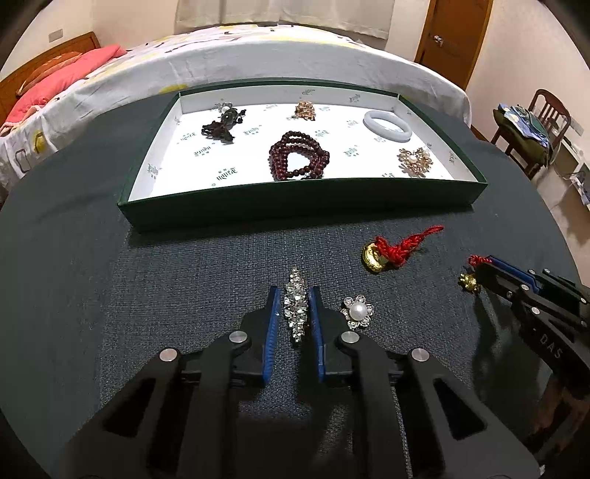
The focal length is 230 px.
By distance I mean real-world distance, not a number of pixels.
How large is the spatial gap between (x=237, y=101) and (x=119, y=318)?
0.277 metres

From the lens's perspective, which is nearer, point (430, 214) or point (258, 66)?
point (430, 214)

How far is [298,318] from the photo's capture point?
0.117m

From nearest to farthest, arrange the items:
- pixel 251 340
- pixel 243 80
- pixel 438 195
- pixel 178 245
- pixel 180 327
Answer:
pixel 251 340, pixel 180 327, pixel 178 245, pixel 438 195, pixel 243 80

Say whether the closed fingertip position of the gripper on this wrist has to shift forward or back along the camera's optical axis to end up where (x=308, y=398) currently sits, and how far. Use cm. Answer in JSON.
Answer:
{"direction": "back", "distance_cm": 3.4}

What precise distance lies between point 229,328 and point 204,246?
2.24 inches

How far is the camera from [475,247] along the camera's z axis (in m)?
0.163

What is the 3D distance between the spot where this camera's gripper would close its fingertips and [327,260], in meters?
0.032

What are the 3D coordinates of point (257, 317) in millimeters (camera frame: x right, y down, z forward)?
(-16, 34, 93)

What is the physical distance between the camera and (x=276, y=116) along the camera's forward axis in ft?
0.805

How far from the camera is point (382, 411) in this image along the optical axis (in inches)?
1.73

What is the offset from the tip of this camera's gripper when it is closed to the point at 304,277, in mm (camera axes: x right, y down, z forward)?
(5, -11, 5)

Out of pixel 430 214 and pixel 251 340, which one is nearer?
pixel 251 340

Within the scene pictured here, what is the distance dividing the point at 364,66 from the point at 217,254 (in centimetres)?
52.7

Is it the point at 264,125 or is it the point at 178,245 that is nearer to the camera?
the point at 178,245

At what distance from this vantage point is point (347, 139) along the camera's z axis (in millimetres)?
229

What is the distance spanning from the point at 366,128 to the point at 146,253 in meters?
0.269

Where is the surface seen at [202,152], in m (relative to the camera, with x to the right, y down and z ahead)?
(-0.090, -0.083, 0.197)

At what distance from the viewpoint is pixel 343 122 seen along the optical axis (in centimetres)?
25.3

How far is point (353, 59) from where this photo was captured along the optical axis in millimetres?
386

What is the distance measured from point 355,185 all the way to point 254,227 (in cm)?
7.3

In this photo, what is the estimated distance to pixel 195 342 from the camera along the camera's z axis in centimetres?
10.7

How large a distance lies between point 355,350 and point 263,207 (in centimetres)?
10.3

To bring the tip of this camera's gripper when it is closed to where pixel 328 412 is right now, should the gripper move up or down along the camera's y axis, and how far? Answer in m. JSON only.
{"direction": "down", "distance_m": 0.057}

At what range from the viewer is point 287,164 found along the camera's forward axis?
18.3cm

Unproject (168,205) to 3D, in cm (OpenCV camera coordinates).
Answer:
(-7.8, -2.0, 12.3)

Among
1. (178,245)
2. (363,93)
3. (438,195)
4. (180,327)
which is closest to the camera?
(180,327)
